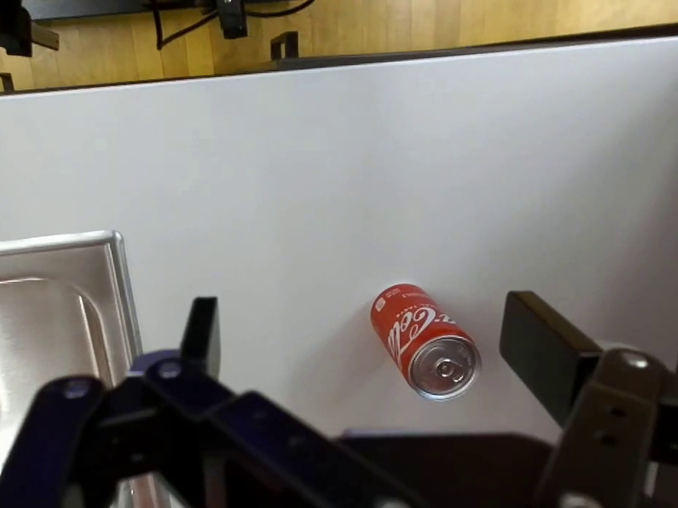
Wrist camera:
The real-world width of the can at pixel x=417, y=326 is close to 55 mm.
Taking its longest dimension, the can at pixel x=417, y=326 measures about 108 mm.
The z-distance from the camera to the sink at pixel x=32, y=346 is 466 mm.
